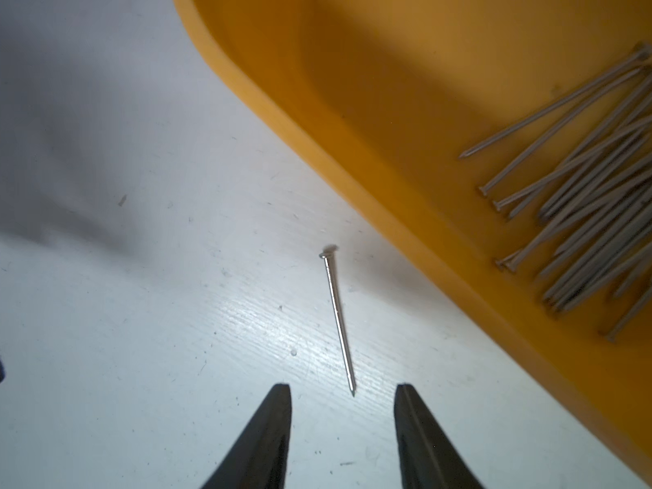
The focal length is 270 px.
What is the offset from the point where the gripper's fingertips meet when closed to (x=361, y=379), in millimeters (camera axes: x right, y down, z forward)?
(13, 17, 50)

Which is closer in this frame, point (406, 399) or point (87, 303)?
point (406, 399)

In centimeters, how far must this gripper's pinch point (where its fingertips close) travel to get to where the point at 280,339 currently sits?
6.3

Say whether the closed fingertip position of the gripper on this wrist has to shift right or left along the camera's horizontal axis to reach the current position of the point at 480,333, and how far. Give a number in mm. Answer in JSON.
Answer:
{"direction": "right", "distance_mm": 69}

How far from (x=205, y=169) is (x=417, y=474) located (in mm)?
147

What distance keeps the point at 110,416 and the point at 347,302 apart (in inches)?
6.78

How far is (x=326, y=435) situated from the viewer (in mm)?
154

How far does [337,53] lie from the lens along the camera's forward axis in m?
0.122

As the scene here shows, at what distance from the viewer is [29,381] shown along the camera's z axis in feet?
0.638

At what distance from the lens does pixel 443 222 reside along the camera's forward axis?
123 mm

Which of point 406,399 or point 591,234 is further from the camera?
point 591,234

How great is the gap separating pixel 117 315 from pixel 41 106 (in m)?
0.116

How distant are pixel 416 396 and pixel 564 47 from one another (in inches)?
5.39

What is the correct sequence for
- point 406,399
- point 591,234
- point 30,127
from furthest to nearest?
point 30,127 > point 591,234 > point 406,399

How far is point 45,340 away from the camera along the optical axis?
0.186 m

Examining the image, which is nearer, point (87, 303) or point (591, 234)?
point (591, 234)

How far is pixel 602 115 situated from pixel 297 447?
0.210 m

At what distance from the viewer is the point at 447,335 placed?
132mm

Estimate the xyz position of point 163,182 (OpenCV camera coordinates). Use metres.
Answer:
(-0.087, -0.031, 0.152)

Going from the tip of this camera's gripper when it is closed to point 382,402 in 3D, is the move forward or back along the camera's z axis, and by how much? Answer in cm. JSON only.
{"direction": "forward", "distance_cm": 4.9}

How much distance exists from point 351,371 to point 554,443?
0.104 metres

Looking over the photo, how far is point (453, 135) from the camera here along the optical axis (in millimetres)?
117

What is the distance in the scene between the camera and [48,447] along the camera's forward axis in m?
0.200

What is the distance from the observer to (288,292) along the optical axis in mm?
146

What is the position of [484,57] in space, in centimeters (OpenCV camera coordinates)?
(6.6, -7.3, 11.0)

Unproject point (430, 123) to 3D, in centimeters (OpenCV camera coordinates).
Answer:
(4.6, -5.0, 11.8)

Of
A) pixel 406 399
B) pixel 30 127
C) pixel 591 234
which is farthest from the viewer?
pixel 30 127
